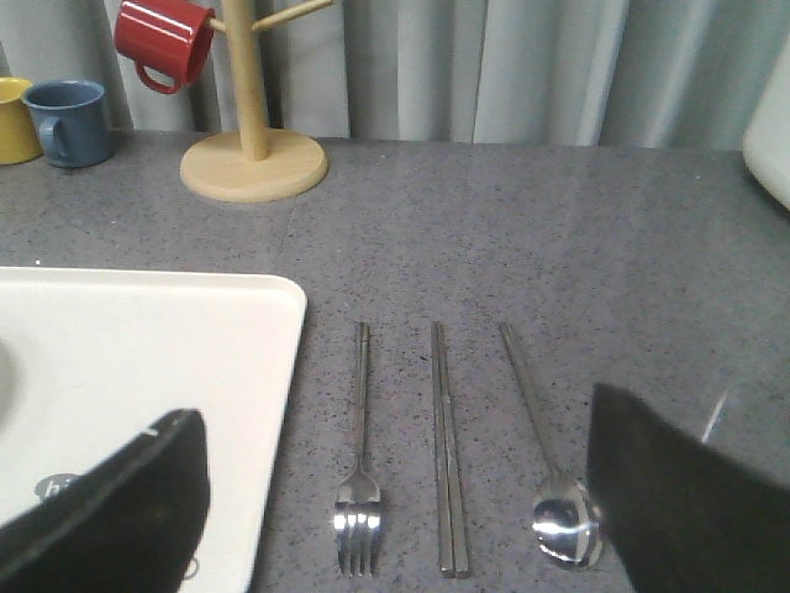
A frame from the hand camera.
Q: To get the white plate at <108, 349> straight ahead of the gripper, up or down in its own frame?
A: down
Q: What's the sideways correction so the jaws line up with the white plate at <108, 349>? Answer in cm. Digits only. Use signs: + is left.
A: +19.8
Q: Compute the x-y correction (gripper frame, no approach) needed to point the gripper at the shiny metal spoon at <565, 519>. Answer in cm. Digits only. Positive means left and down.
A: (-8.9, +16.3)
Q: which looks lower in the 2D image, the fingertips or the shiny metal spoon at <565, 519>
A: the shiny metal spoon at <565, 519>
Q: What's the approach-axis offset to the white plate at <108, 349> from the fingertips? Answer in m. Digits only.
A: 0.276
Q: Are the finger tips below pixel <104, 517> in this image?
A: no
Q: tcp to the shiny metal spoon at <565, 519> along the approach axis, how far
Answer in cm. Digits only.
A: 16.6
